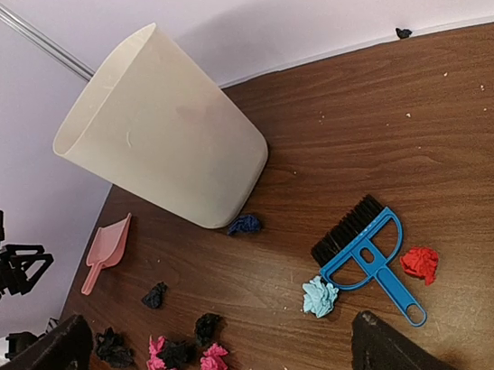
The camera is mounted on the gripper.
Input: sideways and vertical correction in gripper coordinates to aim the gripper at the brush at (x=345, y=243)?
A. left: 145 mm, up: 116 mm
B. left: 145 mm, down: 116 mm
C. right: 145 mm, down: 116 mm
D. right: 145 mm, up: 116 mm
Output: C. right: 145 mm, down: 116 mm
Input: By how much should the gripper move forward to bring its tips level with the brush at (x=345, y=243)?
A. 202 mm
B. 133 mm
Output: A. 202 mm
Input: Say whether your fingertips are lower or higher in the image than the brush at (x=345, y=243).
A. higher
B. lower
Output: B. lower
